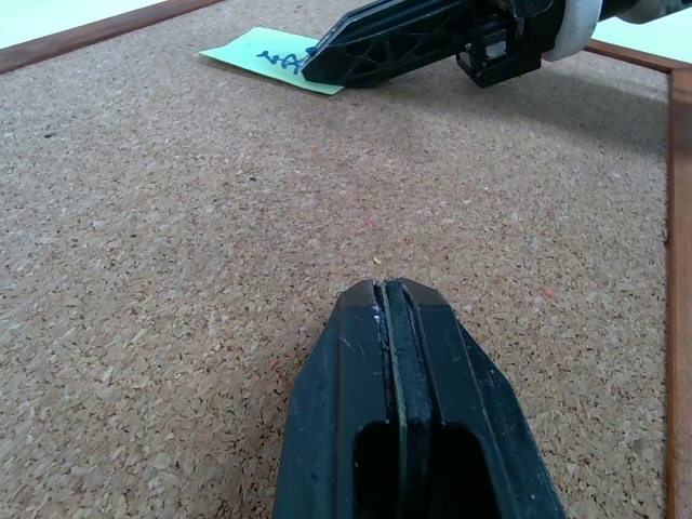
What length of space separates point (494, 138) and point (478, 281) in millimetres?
81

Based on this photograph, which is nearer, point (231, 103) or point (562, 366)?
point (562, 366)

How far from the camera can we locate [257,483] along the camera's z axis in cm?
8.0

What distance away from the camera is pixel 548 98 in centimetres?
20.4

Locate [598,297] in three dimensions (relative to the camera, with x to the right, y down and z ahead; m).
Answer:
(0.071, 0.010, 0.119)

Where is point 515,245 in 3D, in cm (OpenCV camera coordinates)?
(5.2, -0.5, 13.0)

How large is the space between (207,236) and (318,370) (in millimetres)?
66

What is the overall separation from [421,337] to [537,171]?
11.5 cm

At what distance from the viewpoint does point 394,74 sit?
188 mm

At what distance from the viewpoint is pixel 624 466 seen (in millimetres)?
87

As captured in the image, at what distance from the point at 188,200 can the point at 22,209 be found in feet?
0.154

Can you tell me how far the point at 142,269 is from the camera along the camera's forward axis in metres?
0.112

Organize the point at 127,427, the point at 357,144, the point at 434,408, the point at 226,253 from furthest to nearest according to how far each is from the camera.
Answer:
the point at 357,144 > the point at 226,253 > the point at 127,427 > the point at 434,408

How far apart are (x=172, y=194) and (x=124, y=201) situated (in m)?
0.014

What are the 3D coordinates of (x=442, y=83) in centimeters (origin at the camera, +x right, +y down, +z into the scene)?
(4.7, -8.5, 20.5)

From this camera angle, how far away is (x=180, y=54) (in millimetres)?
203

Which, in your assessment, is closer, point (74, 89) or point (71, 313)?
point (71, 313)

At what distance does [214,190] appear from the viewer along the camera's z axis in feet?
0.446

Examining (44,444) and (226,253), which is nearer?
(44,444)

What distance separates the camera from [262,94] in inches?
7.17

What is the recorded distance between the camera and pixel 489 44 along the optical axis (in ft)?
0.575

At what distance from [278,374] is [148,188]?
7.8 cm

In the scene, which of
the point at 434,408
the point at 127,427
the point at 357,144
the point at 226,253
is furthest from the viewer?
the point at 357,144
